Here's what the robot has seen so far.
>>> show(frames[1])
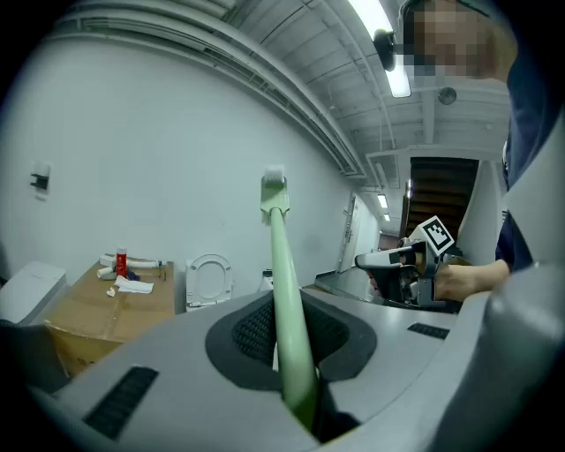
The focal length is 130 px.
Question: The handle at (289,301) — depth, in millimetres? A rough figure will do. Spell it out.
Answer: Eighty millimetres

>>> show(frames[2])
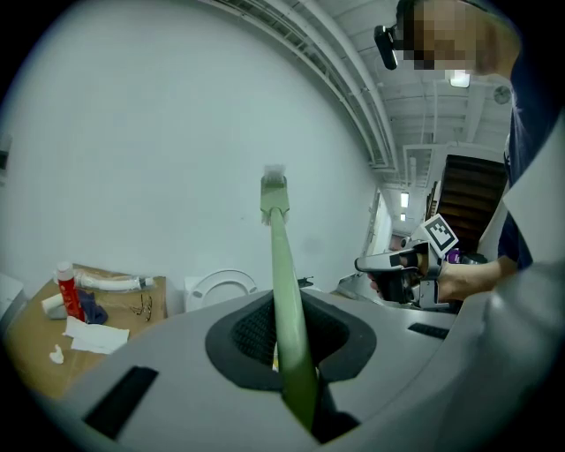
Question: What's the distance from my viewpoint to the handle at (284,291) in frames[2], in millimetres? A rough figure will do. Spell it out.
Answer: Eighty-five millimetres

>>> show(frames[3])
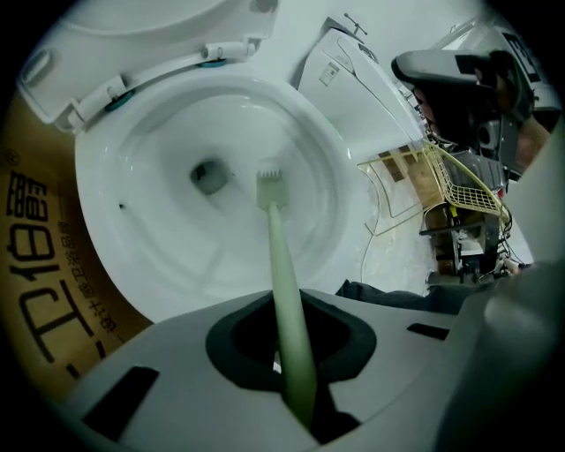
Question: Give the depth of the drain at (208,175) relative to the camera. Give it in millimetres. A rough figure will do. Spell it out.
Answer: Three hundred forty-three millimetres

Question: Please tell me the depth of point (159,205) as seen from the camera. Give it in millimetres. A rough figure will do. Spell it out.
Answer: One hundred seventy-six millimetres

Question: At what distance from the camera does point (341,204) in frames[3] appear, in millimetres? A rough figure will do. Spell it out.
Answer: One hundred seventy-nine millimetres

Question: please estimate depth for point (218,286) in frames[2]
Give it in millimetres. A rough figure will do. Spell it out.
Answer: Five hundred sixteen millimetres

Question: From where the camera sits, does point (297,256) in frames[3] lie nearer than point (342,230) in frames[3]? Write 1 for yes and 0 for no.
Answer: 0

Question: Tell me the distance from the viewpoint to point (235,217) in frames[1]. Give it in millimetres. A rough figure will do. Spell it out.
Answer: One thousand two hundred fifteen millimetres

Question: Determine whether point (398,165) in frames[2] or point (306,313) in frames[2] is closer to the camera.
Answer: Point (306,313) in frames[2]

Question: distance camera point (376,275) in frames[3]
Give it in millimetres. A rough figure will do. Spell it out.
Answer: Seven hundred eighteen millimetres

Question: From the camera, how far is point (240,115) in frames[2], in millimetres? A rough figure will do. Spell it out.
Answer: Six hundred nineteen millimetres

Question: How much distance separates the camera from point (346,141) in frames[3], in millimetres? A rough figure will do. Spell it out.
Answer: Five hundred sixty-seven millimetres

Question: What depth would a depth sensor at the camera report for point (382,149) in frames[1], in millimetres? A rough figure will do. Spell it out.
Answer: One thousand seven hundred fifty-seven millimetres

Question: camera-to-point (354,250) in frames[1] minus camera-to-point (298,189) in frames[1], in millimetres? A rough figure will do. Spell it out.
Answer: One thousand seven hundred twenty-three millimetres

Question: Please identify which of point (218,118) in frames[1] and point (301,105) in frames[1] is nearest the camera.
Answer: Point (218,118) in frames[1]

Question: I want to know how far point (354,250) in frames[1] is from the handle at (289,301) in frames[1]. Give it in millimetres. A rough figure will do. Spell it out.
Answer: Three thousand nine hundred eighty-two millimetres

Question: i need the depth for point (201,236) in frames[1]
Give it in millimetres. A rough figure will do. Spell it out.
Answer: One thousand twenty-three millimetres

